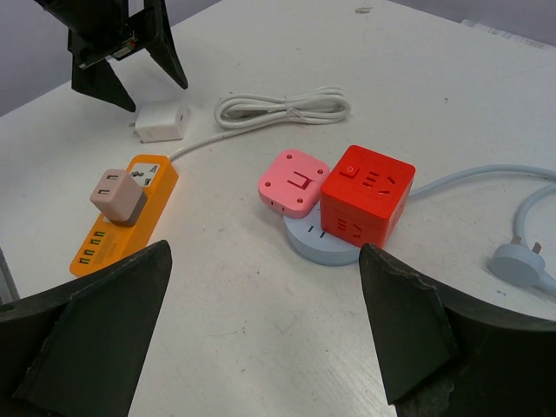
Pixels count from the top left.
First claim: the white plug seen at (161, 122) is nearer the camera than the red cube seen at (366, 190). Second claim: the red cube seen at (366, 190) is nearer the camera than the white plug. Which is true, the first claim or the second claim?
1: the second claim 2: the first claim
1

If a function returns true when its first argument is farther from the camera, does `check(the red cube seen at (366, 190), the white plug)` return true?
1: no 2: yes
1

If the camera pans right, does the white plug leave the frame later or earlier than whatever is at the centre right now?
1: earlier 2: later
1

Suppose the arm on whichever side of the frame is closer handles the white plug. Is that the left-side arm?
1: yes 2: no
1

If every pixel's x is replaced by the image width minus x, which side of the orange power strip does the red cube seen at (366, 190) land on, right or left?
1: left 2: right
1

